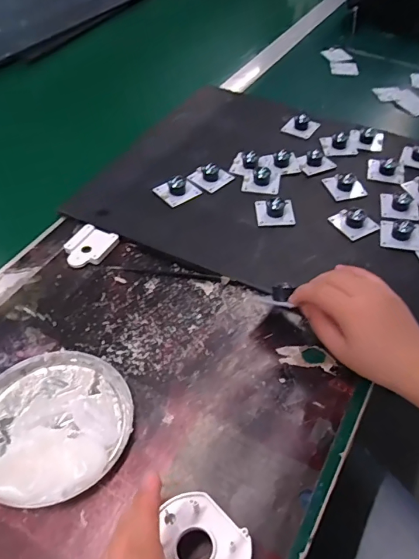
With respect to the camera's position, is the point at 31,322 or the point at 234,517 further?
the point at 31,322

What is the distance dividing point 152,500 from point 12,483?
0.13 meters

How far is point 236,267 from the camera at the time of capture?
459 millimetres

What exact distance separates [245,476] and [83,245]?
0.982 ft

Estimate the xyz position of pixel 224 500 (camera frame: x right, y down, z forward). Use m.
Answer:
(0.011, 0.166, 0.305)

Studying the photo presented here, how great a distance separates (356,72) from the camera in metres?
0.78

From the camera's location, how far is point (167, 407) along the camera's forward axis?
358 millimetres

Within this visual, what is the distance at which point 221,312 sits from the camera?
0.43 metres

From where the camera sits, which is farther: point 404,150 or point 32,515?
point 404,150

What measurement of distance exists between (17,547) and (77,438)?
0.270 feet

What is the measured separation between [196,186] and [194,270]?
0.441 feet

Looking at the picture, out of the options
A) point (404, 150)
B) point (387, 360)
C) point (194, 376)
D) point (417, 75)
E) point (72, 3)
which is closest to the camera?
point (387, 360)

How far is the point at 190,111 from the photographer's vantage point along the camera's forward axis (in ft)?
2.22

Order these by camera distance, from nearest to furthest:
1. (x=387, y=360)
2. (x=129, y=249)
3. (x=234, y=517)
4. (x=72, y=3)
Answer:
(x=234, y=517) < (x=387, y=360) < (x=129, y=249) < (x=72, y=3)

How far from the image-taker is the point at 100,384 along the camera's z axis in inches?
14.67

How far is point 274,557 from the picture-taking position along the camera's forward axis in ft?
0.91

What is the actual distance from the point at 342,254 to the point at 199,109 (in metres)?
0.34

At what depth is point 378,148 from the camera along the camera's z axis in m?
0.62

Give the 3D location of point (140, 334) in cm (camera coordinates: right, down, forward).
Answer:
(-6.5, 5.3, 41.0)

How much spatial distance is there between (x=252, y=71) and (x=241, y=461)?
673mm

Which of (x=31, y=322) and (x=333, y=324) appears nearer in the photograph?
(x=333, y=324)

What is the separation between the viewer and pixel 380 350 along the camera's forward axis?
1.127 feet

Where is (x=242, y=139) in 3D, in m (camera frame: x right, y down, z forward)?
(0.046, -0.189, 0.619)
